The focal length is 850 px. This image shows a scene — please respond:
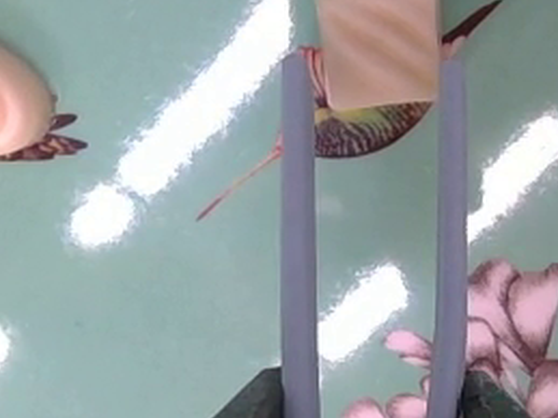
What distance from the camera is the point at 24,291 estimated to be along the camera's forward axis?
0.727 ft

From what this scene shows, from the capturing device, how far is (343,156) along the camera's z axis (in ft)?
0.651

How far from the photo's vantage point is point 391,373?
217 millimetres

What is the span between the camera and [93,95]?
0.660 feet

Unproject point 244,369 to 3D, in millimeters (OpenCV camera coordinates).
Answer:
(-9, 42, 222)

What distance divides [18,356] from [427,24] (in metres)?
0.136

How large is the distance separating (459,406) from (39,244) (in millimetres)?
125

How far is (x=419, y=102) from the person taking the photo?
191mm

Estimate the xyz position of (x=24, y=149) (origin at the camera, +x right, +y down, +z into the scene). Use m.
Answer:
(-0.059, -0.013, 0.208)

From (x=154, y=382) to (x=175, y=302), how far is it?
0.083ft

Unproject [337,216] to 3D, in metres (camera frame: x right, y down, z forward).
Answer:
(0.014, 0.002, 0.203)

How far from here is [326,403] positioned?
0.222 metres

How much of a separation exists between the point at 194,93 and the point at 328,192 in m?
0.038

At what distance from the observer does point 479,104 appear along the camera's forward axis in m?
0.190

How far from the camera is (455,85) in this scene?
0.586ft

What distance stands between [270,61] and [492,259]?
71mm

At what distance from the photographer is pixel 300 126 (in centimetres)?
18.3

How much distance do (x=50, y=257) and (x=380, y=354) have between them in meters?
0.086
